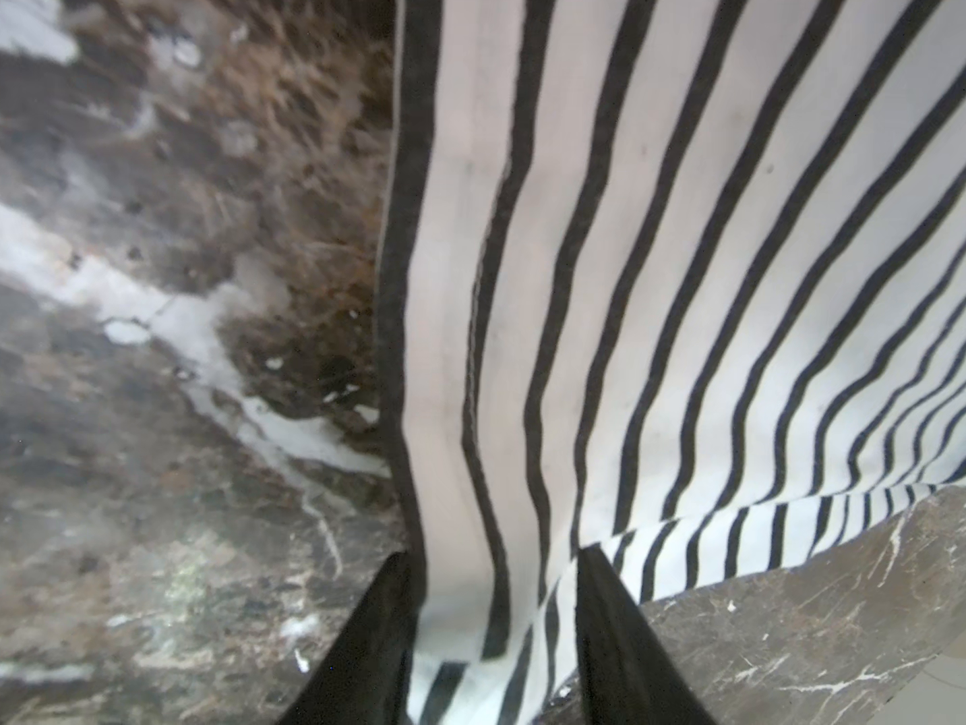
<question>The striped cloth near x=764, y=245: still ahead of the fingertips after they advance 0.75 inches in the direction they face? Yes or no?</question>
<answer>yes</answer>
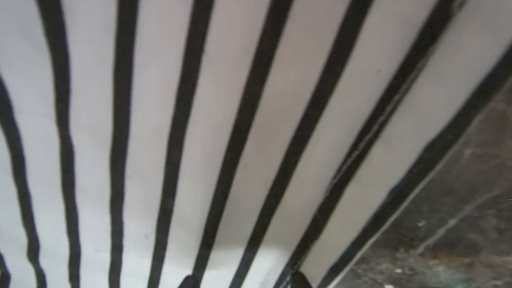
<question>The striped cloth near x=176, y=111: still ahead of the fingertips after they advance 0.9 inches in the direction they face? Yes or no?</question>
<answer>no</answer>
